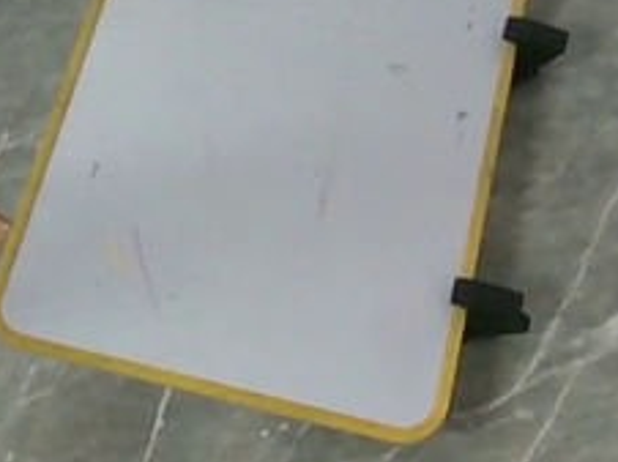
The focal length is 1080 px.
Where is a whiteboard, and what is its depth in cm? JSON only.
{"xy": [250, 225], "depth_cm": 50.1}
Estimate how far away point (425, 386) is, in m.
0.475
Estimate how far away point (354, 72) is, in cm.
52.9
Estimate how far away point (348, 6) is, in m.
0.542
